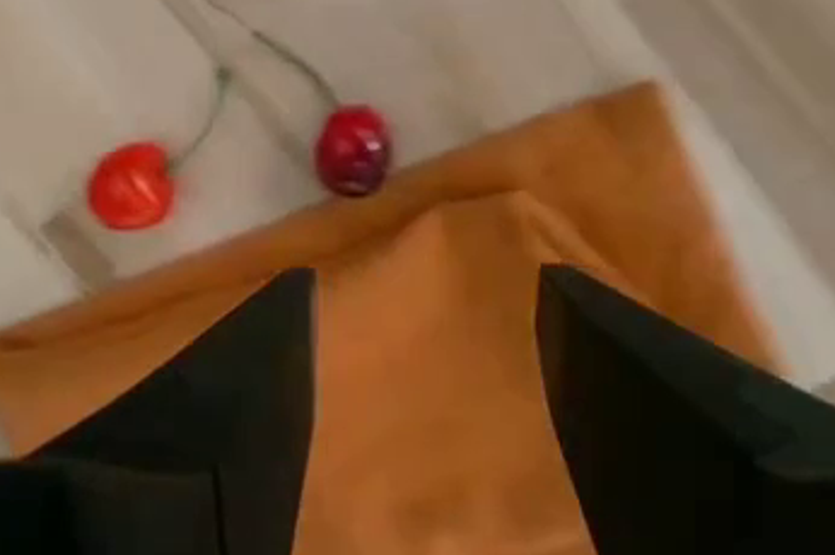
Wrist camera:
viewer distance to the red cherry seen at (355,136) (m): 0.201
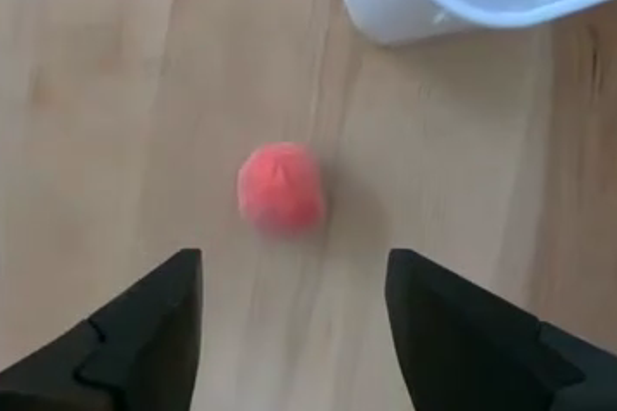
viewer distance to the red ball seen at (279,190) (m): 0.187
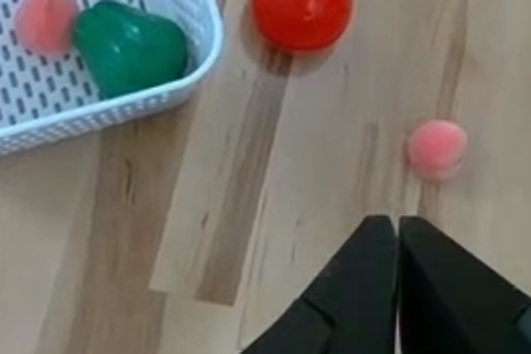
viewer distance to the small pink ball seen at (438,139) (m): 0.360
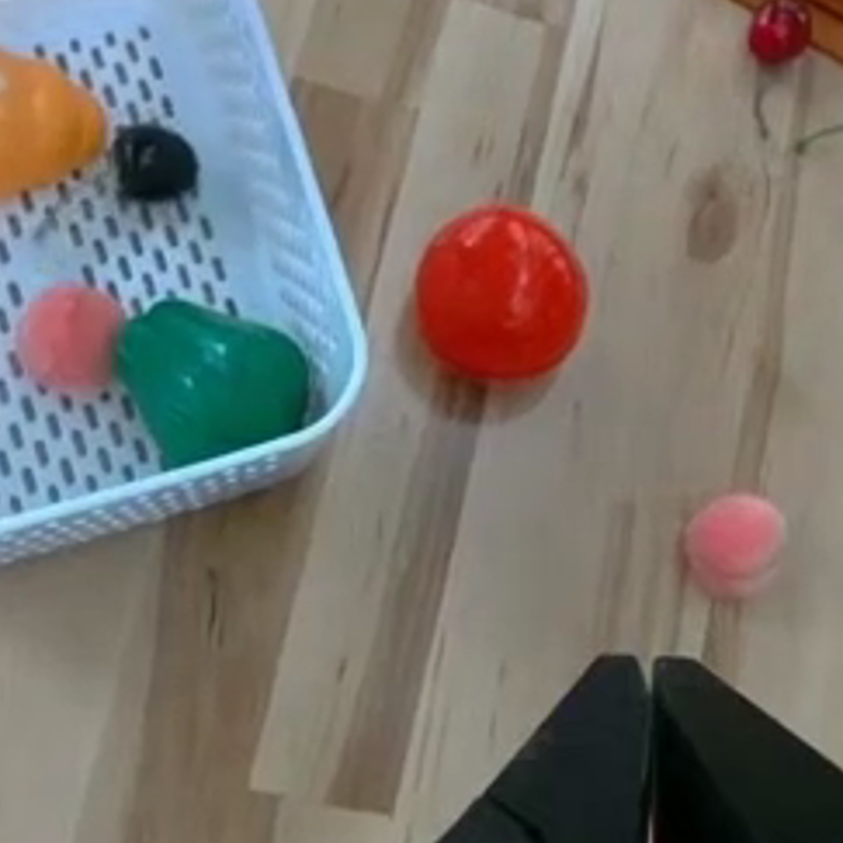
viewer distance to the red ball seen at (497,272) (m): 0.341
